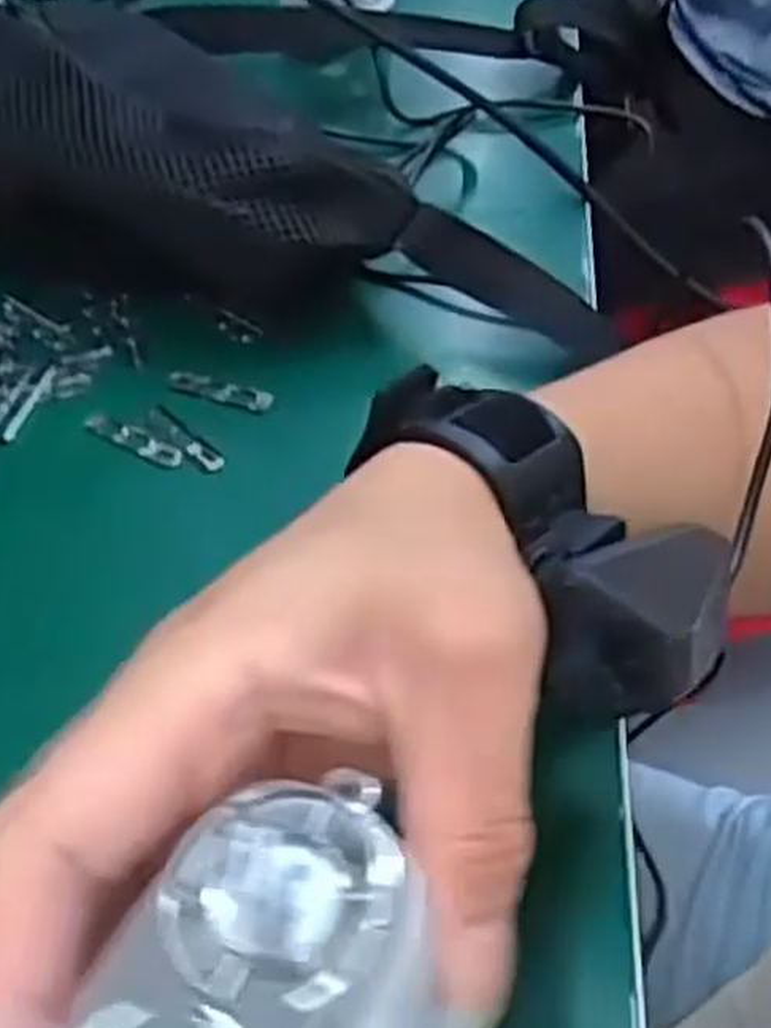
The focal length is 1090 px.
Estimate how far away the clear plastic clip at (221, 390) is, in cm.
41.5
